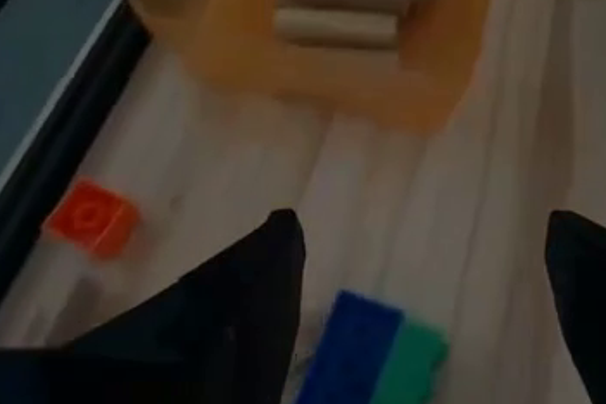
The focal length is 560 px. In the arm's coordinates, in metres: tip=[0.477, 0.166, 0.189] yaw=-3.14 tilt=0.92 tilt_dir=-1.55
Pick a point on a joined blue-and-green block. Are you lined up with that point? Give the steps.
Joined blue-and-green block: pixel (370, 368)
Spot straight below the gripper: (415, 379)
Offset right in the image ≈ -0.020 m
Offset up in the image ≈ 0.005 m
Image right, in the arm's axes = (cos(yaw), sin(yaw)) = (cos(-3.14), sin(-3.14)) = (-1.000, -0.002)
Image up, in the arm's axes = (-sin(yaw), cos(yaw)) = (0.002, -1.000)
Move = offset right × image right + offset up × image up = -0.020 × (-1.000, -0.002) + 0.005 × (0.002, -1.000) = (0.020, -0.005) m
Goal = tip + move = (0.477, 0.166) + (0.020, -0.005) = (0.497, 0.161) m
Distance to move = √(0.020² + (-0.005)²) = 0.021 m
Lined up (within 0.02 m)? 0.021 ≥ 0.02, so no
